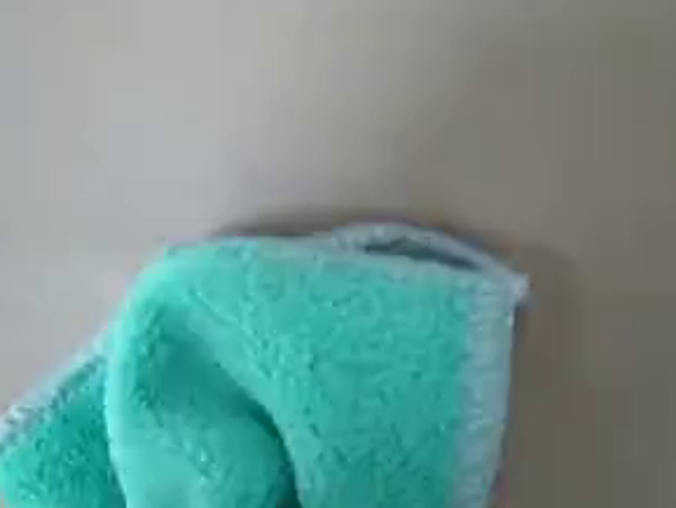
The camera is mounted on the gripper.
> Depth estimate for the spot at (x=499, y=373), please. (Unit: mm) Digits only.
131
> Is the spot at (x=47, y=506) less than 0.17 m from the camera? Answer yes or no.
yes
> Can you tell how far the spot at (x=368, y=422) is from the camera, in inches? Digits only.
5.0
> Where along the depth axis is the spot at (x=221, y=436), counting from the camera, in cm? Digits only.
12.3
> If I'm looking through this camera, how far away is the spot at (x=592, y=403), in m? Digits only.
0.140
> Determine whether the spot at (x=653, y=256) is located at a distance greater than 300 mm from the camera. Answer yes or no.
no
